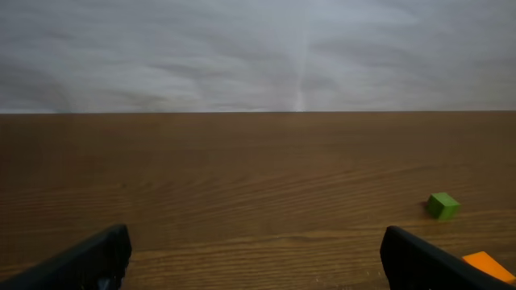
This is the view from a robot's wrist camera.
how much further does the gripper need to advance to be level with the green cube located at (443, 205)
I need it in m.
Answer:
0.232 metres
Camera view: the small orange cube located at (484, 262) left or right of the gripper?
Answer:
right
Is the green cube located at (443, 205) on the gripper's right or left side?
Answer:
right
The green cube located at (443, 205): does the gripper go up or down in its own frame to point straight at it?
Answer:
down
